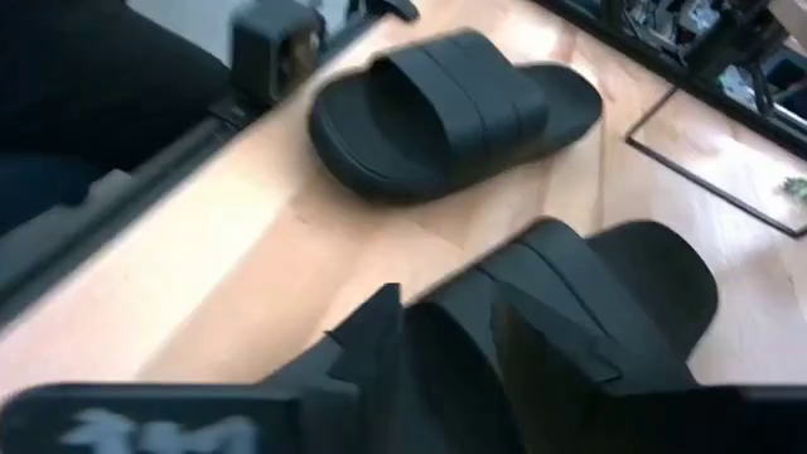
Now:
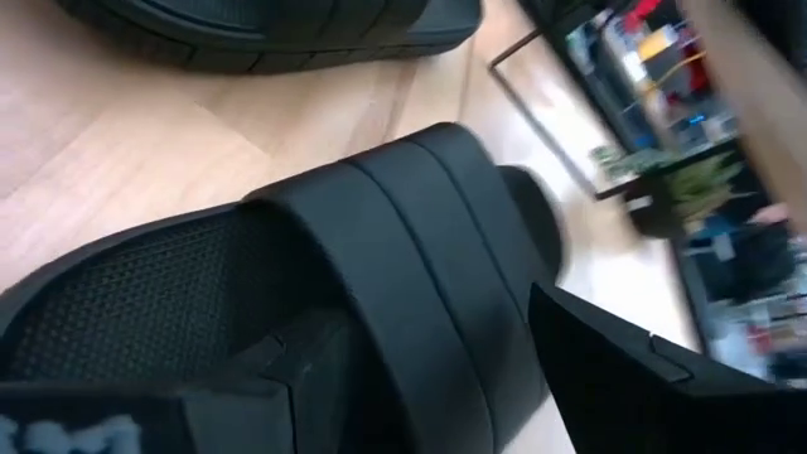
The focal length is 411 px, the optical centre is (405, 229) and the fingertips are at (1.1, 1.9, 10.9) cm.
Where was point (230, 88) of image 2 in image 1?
[431, 208]
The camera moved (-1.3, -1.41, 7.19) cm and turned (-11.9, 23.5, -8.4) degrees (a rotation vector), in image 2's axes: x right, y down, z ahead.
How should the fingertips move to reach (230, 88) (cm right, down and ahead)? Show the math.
In image 1: (431, 208)
Lens distortion: small
Without the rotation = (431, 208) rotated by (11.9, -23.5, 8.4) degrees = (264, 106)
Shift in x = 264 - 230 = 34 px
Pixels from centre = 264 - 405 = -141 px
Depth = (focal length * move right - pixels from centre * move ahead) / shift = (411 * (-1.3) - (-141) * 7.19) / 34 = (-534.3 - (-1013.79)) / 34 = 479.49 / 34 = 14.1 cm
Right of the camera = (x - centre x) * depth / focal length = (230 - 405) * 14.1 / 411 = -6.0 cm
Down from the camera = (y - centre y) * depth / focal length = (88 - 229) * 14.1 / 411 = -4.8 cm
From the fingertips = (right, down, depth) - fingertips = (-6.0, -4.8, 14.1) - (1.1, 1.9, 10.9) = (-7.1, -6.7, 3.2) cm
Between the fingers? no
